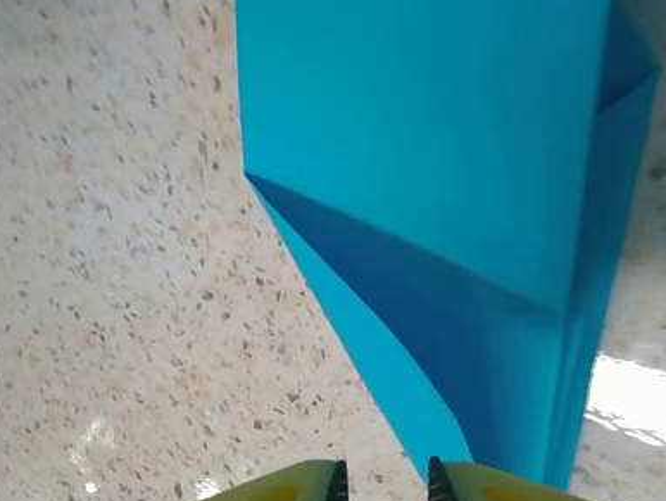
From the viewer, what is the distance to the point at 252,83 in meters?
0.168

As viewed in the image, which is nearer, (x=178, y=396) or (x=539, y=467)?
(x=539, y=467)

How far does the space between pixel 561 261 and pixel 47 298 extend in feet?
0.596

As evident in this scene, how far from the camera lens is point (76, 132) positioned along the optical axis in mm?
210

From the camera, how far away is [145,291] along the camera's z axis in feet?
0.688

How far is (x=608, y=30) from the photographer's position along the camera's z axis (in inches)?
4.68

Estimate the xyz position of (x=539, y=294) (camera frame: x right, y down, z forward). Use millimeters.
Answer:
(41, 9, 132)

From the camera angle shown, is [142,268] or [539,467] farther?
[142,268]

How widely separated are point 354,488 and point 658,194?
4.32 inches

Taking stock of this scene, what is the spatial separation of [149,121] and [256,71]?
0.139ft

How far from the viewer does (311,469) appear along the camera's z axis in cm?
8.6

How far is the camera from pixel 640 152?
122 millimetres

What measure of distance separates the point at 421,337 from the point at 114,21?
0.122 m

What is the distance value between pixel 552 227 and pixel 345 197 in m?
0.050

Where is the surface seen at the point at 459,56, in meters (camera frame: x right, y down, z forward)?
(0.025, -0.039, 0.134)

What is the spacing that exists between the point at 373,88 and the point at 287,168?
32 mm

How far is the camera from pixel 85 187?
8.44 inches

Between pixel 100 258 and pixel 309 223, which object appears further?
pixel 100 258

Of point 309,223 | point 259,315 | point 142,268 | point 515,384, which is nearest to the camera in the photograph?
point 515,384

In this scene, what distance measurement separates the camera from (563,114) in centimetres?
12.3

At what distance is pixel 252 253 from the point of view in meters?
0.182

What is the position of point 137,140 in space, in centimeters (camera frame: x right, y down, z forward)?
(-5.6, -3.1, 19.7)

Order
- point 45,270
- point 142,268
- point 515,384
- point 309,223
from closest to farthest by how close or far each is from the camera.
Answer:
point 515,384 < point 309,223 < point 142,268 < point 45,270
